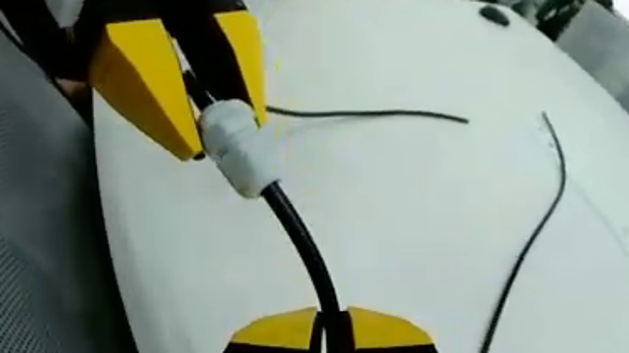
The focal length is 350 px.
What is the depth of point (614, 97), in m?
0.832
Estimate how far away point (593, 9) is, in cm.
86.7
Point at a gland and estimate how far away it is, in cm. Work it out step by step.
Position in the image: (235, 148)
Edges: (204, 109), (274, 179)
Size in pixels = √((274 - 204)² + (179 - 109)²) = 99 px
Actual size ≈ 3.1 cm
Depth = focal length · actual size / size in pixels = 350 · 3.1 / 99 = 11.0 cm
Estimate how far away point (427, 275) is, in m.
0.290
